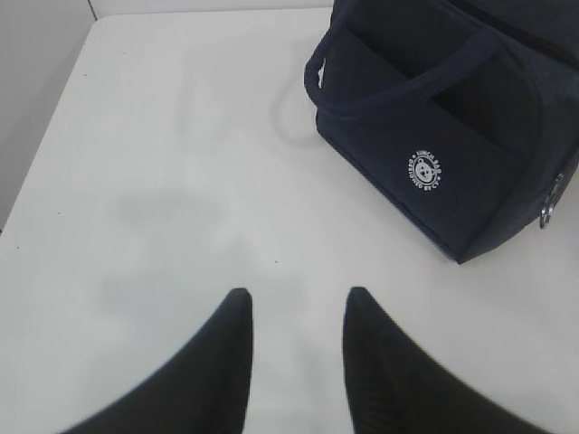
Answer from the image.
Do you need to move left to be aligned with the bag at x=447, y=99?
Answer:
Nope.
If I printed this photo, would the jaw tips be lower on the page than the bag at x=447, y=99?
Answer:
Yep.
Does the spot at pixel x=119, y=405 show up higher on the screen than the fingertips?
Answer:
Nope.
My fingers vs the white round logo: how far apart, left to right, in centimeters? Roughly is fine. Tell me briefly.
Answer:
Best guess: 11 cm to the right.
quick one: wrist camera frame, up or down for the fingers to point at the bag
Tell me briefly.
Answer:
I'd say up.
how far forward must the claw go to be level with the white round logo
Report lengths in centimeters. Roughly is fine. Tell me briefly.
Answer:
About 26 cm along the axis.
